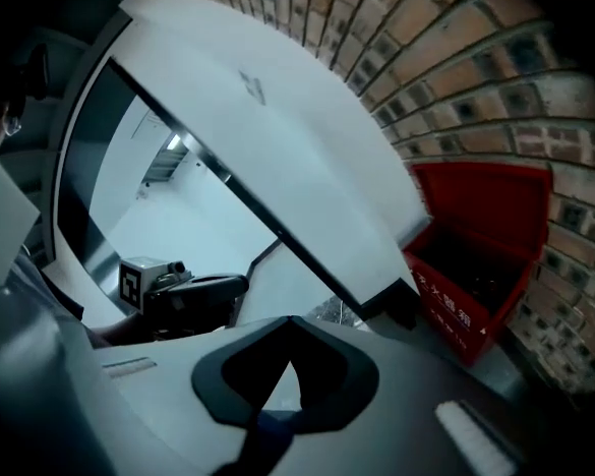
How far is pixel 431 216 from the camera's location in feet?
1.485

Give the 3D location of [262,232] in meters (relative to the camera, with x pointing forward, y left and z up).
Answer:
(3.815, 0.872, 0.144)

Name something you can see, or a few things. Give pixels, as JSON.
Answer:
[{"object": "red fire extinguisher box", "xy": [477, 281]}, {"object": "brick wall", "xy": [538, 107]}]

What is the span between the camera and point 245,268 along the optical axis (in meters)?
3.716

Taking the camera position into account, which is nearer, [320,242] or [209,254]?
[320,242]

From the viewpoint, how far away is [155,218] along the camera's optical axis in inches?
87.50

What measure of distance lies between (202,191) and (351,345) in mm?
4243

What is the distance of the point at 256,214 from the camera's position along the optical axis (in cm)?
65.8

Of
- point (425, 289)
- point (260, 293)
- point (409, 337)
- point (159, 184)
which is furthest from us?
point (159, 184)

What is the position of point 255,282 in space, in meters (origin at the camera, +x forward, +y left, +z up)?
(3.116, 0.882, -0.939)

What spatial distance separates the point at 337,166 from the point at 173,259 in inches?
109.64

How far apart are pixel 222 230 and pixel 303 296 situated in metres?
3.027

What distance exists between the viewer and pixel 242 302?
2.770 meters

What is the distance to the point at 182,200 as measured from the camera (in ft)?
10.684

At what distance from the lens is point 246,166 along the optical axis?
59.3 centimetres

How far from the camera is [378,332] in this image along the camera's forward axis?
0.809 meters

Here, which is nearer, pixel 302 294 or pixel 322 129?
pixel 322 129

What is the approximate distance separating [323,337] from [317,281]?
5.507ft
